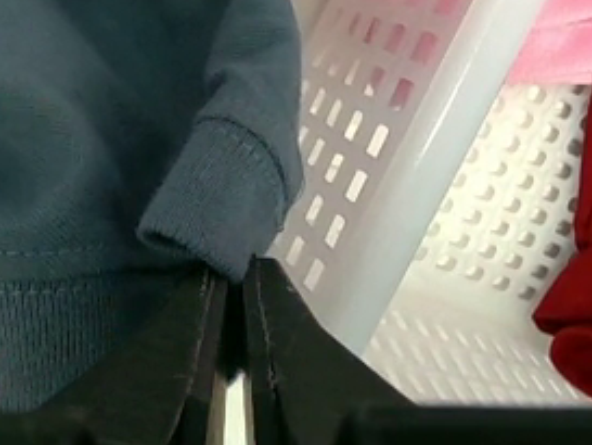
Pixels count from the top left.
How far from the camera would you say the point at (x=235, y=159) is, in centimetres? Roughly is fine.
approx. 15 centimetres
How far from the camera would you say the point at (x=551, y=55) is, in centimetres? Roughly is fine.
approx. 16 centimetres
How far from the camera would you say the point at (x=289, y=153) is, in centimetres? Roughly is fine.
approx. 16 centimetres
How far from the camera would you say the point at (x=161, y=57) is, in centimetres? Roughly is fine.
approx. 19 centimetres
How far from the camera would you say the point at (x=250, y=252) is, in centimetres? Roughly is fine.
approx. 14 centimetres
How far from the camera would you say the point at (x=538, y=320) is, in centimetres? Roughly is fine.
approx. 34 centimetres
